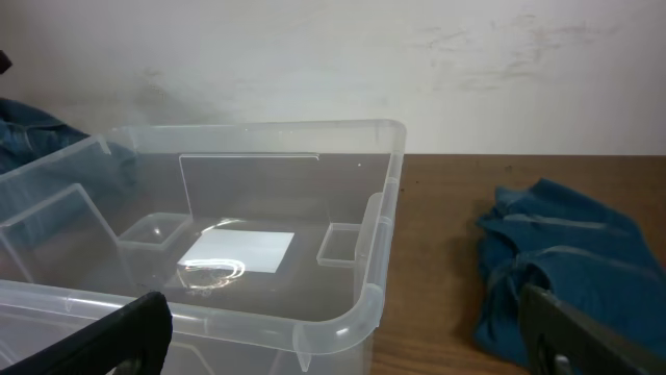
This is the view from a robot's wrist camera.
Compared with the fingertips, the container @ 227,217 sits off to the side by 0.146 m left.
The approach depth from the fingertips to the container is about 0.340 m.
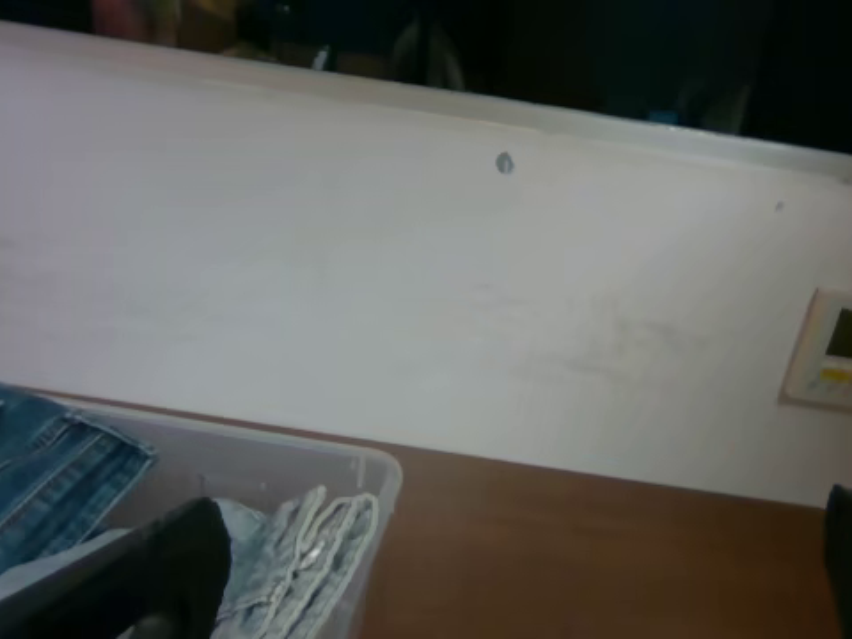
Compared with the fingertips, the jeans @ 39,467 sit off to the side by 0.288 m left.
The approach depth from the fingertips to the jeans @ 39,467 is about 0.209 m.
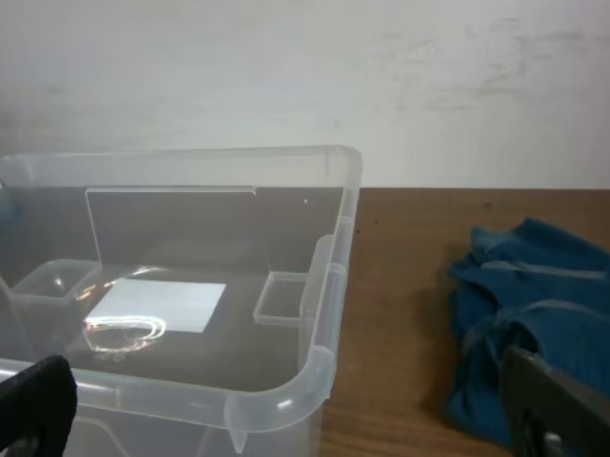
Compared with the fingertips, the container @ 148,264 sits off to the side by 0.142 m left.
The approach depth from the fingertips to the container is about 0.339 m.
